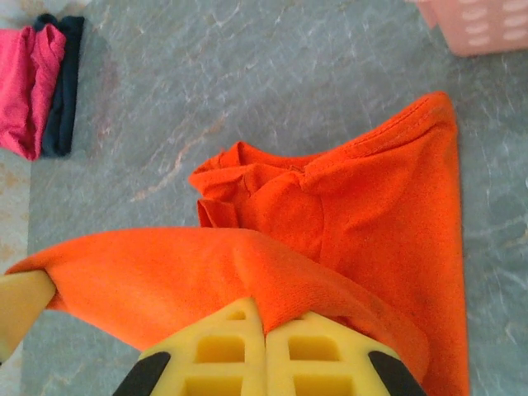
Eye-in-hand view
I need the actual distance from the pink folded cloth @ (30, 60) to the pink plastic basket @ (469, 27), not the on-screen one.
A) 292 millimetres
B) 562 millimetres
B)
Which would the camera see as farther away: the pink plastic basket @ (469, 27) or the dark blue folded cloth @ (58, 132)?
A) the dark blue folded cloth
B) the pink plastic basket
A)
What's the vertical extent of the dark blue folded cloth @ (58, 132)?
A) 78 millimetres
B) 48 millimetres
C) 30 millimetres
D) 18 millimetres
C)
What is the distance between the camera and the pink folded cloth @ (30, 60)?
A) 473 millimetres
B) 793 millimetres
A)
